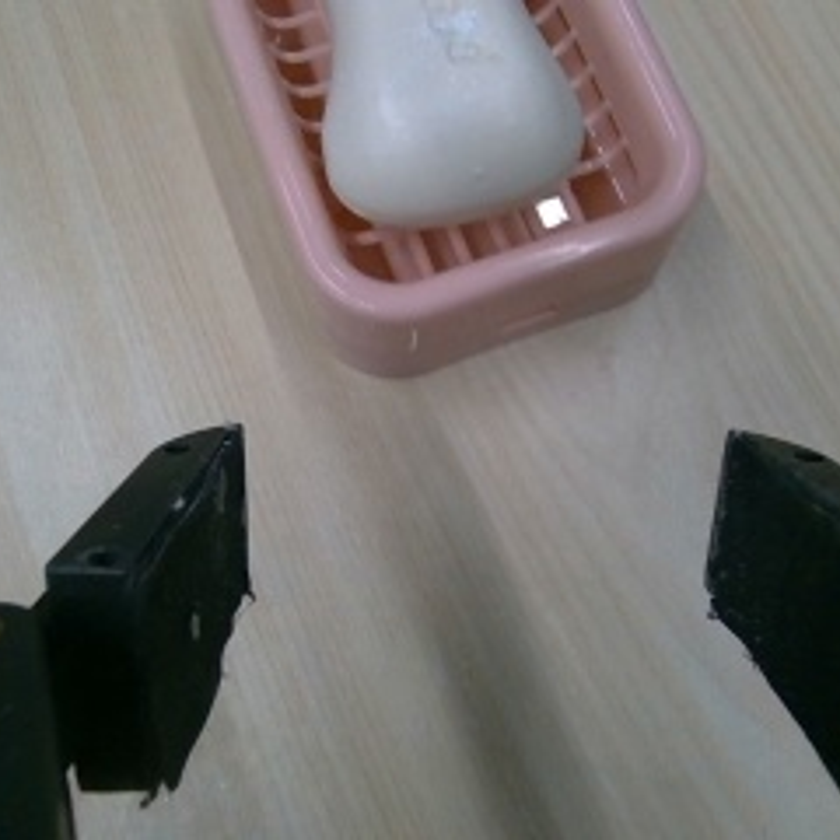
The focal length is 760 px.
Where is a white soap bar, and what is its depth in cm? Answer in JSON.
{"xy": [453, 113], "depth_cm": 13.7}
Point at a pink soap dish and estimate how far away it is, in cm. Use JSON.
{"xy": [435, 292], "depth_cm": 14.4}
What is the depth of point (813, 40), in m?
0.20
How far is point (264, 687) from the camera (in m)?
0.16
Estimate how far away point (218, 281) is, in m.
0.18
